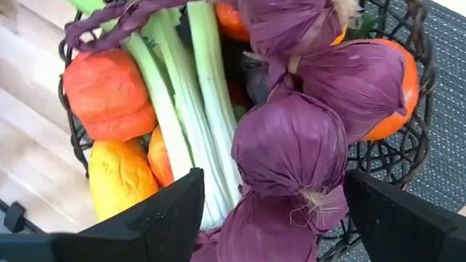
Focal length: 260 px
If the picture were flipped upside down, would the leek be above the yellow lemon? no
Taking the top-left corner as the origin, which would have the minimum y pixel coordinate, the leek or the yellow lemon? the leek
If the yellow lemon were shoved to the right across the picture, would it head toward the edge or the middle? the middle
